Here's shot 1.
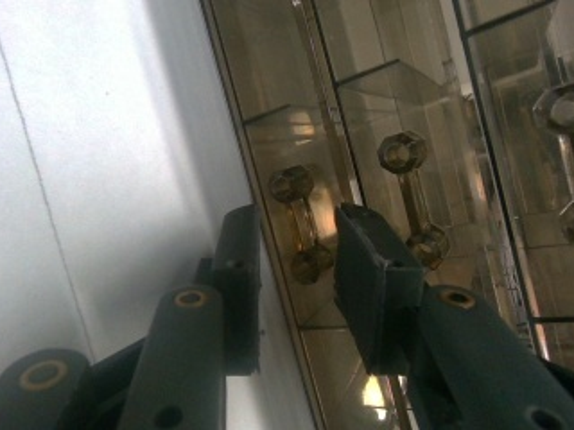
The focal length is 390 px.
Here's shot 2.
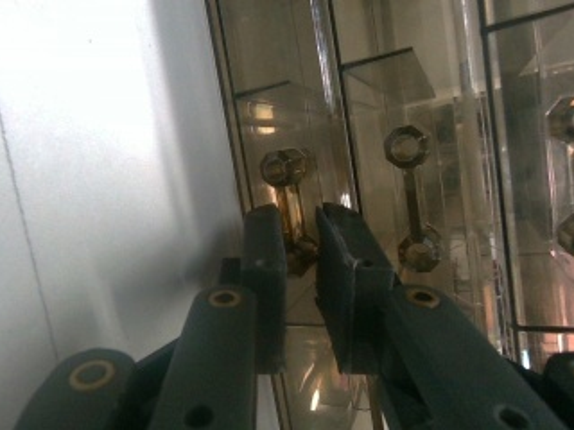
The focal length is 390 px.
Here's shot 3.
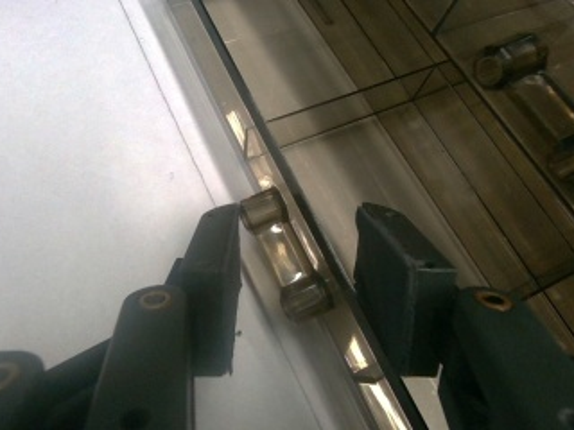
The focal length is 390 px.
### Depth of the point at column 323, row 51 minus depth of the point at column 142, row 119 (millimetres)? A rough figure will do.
Taking the point at column 142, row 119 as the reference, the point at column 323, row 51 is farther away by 23 mm.

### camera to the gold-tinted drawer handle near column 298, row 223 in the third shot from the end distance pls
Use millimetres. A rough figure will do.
The estimated depth of the gold-tinted drawer handle near column 298, row 223 in the third shot from the end from the camera is 121 mm.

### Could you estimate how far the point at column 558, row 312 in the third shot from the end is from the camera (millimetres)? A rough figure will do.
From the look of it, the point at column 558, row 312 in the third shot from the end is 94 mm from the camera.

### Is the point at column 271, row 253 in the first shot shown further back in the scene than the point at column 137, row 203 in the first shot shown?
Yes.

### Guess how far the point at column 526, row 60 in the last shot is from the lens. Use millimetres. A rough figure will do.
The scene depth at the point at column 526, row 60 in the last shot is 84 mm.

